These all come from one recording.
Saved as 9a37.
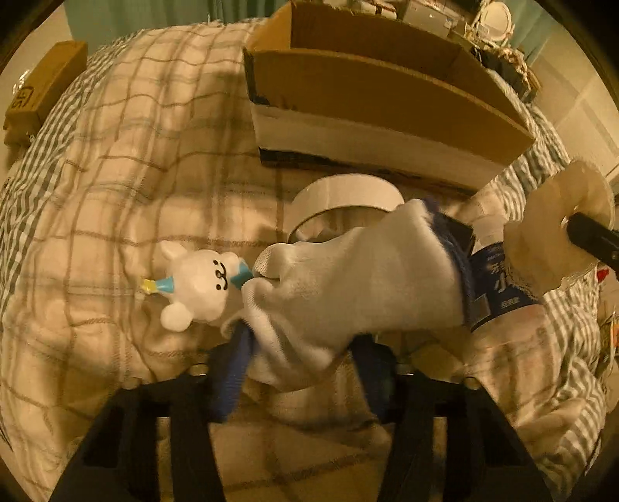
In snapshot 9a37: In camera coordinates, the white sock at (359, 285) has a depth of 9 cm.
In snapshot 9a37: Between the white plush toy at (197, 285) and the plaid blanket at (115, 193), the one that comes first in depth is the white plush toy.
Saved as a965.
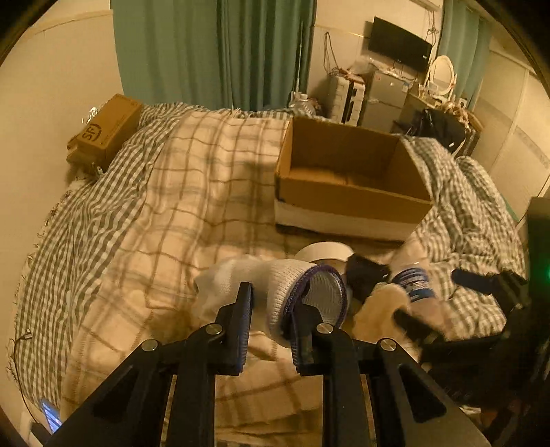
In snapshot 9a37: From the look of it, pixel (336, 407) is 13 cm from the camera.
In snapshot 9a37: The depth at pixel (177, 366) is 14 cm.
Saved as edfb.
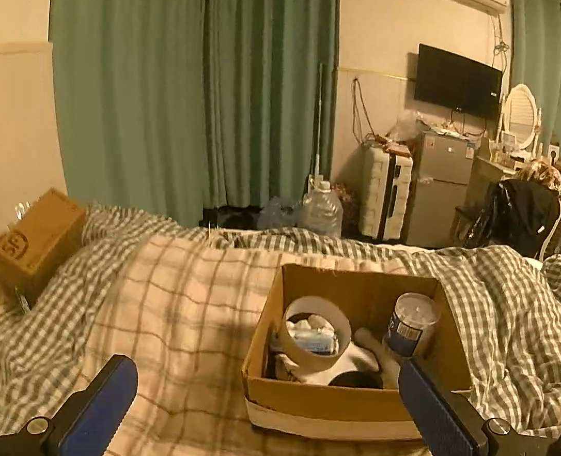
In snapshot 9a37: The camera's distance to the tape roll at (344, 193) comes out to 12 cm.
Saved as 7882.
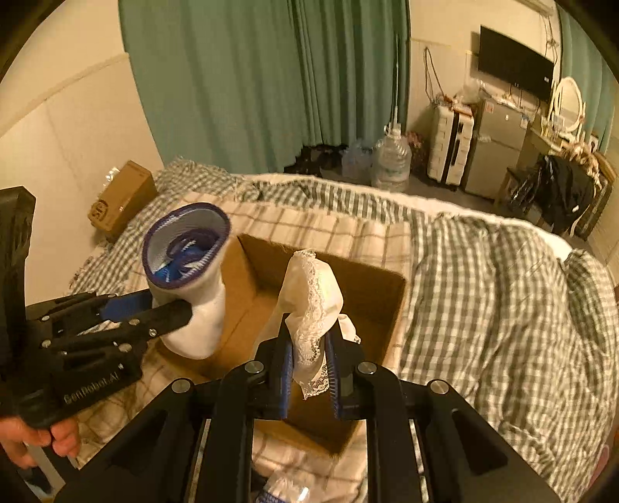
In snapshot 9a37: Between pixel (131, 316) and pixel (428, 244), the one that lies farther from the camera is pixel (131, 316).
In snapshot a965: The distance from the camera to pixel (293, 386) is 14 cm.
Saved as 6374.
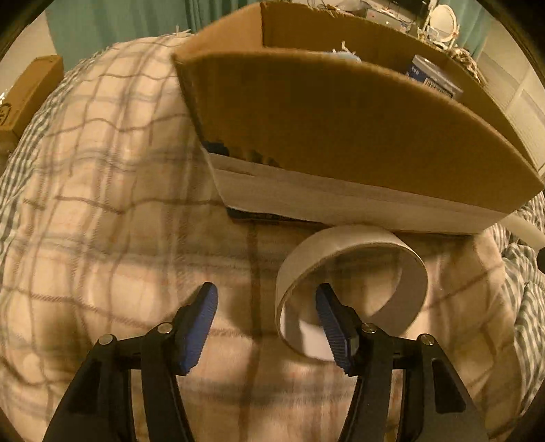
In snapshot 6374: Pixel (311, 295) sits 13 cm from the camera.
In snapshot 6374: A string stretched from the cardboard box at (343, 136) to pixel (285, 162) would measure 2 cm.
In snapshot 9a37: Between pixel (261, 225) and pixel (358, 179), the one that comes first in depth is pixel (358, 179).
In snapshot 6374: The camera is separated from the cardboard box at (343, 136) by 6 cm.
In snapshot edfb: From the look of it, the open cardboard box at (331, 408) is 24 cm from the camera.
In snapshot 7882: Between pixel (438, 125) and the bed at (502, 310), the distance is 162 cm.
